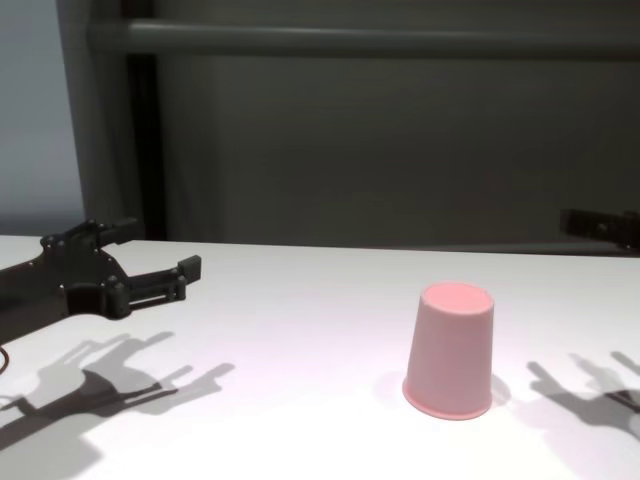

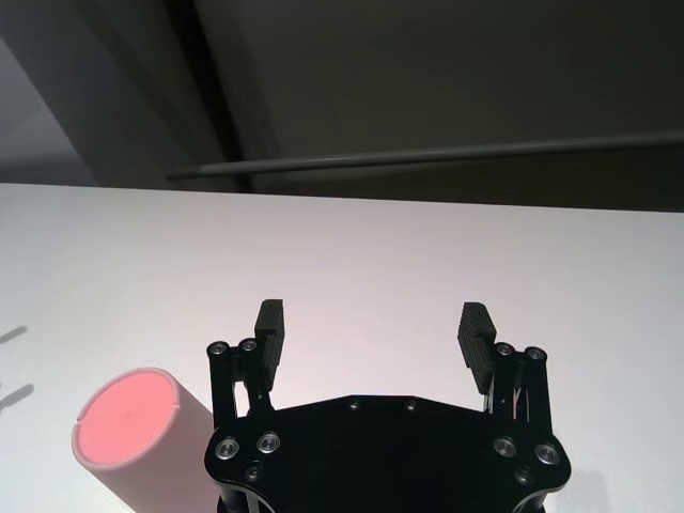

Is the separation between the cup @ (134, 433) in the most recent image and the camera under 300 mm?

yes

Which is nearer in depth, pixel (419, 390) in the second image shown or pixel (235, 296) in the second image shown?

pixel (419, 390) in the second image shown

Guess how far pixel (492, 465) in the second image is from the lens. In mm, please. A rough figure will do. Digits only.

99

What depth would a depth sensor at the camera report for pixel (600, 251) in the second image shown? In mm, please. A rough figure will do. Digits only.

337

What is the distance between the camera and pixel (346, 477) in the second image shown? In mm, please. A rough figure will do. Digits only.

97

